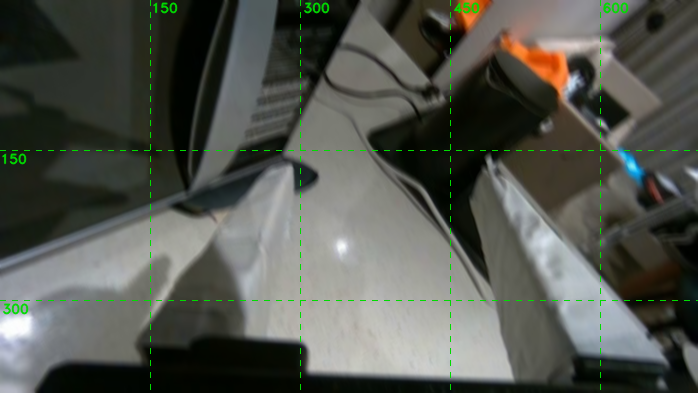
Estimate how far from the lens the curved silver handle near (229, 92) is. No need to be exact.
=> About 0.22 m.
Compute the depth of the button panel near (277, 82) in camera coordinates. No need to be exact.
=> About 0.29 m.
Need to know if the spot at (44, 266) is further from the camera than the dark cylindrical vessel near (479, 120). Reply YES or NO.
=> NO.
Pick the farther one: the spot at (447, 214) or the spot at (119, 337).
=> The spot at (447, 214).
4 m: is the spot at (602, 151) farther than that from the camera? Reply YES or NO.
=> NO.
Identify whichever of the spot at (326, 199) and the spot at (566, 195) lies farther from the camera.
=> The spot at (566, 195).
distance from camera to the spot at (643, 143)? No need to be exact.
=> About 3.24 m.
